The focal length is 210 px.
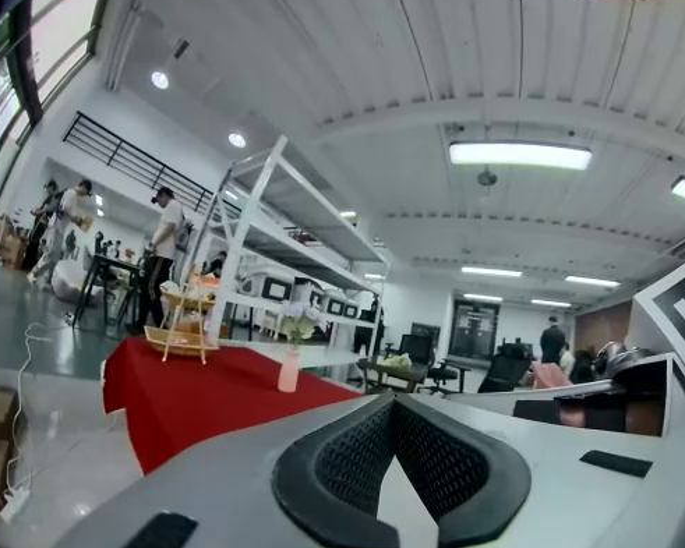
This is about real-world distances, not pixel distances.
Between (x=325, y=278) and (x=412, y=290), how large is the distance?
3.223 meters

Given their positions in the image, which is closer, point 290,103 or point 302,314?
point 302,314

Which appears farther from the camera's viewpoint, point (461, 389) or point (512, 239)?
point (512, 239)

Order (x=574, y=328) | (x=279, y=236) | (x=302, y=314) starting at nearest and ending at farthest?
(x=302, y=314) → (x=279, y=236) → (x=574, y=328)

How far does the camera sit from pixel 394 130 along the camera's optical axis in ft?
6.137

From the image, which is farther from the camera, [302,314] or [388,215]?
[388,215]

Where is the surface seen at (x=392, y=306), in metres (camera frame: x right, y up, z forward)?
(1.250, -0.808, 5.144)

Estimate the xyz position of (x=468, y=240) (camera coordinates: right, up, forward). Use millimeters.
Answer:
(2244, 651, 3376)

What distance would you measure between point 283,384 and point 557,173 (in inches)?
113.69

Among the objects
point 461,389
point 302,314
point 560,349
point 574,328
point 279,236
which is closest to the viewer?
point 302,314

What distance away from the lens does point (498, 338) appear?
4.243m

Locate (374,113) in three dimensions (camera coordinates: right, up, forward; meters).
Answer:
(0.232, 1.492, 1.709)

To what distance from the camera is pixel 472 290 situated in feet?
15.151

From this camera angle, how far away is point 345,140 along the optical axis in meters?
2.198

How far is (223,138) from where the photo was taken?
14.924 ft

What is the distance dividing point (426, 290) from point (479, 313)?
159.4 cm

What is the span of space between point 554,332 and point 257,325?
6114 millimetres

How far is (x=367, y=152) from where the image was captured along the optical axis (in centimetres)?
229.2

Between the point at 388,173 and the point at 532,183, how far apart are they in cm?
174.3

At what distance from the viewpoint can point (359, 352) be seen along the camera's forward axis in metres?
2.891

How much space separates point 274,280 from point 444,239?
10.786 ft

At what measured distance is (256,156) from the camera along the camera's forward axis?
4.488ft

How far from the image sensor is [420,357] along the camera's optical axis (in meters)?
2.710
